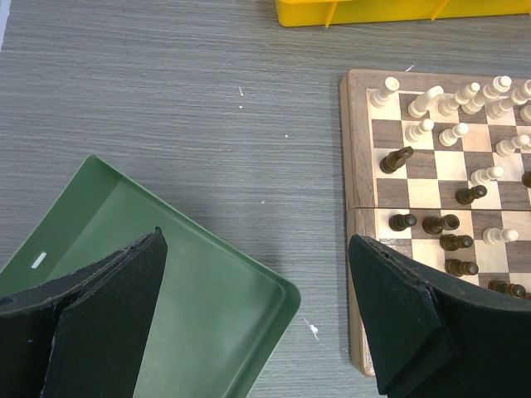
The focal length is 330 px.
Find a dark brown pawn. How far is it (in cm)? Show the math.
Pixel: (434, 225)
Opposite edges: (422, 226), (458, 222)
Span in the image = sqrt((458 - 422)^2 + (226 - 222)^2) = 36 px
Actual span: about 3.2 cm
Depth = focal length * actual span / span in the image = 330 * 3.2 / 36 = 29.3 cm
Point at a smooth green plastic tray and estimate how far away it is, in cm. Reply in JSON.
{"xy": [226, 310], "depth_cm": 29.1}
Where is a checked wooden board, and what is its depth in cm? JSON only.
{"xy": [421, 188], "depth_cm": 30.4}
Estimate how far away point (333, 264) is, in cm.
30.9
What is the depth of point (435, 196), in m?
0.30
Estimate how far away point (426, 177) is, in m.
0.31
